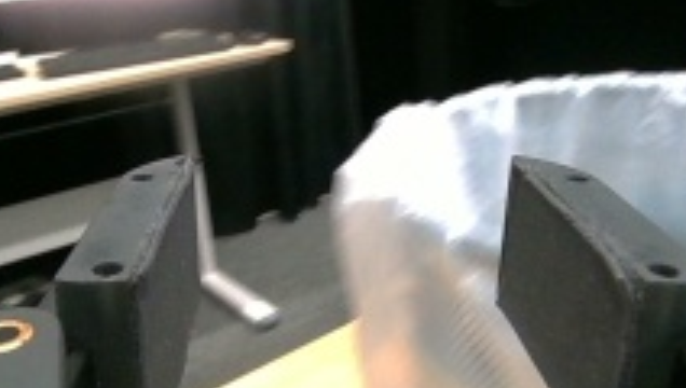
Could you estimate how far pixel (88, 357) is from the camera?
7.3 cm

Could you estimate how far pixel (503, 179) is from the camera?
36.8 cm

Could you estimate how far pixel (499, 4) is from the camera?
143.4 cm

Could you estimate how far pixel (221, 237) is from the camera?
227.5 cm

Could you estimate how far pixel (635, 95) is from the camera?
37.6 cm

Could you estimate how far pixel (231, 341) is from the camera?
174.0 cm

